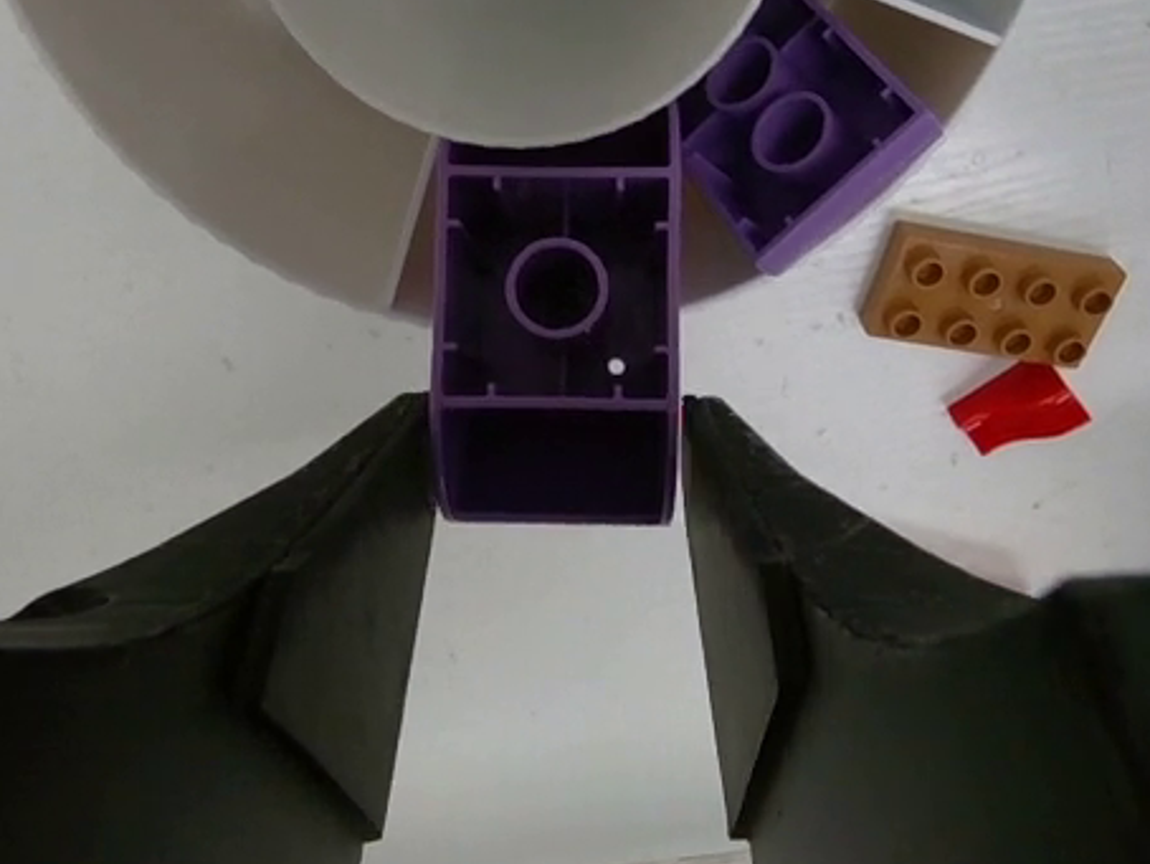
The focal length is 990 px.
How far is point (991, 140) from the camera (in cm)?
25.1
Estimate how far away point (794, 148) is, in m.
0.143
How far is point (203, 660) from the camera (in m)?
0.065
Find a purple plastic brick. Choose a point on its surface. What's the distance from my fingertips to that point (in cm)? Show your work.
Where the fingertips would meet: pixel (553, 416), depth ≈ 14.9 cm
Purple plastic brick: pixel (561, 236), depth ≈ 13.7 cm
Ahead = object depth - fingertip depth = 13.7 - 14.9 = -1.2 cm
Right of the fingertips ≈ 0.2 cm
Down from the fingertips ≈ -2.6 cm
Distance = √(ahead² + right² + down²) = √((-1.2)² + 0.2² + (-2.6)²) = 2.9 cm
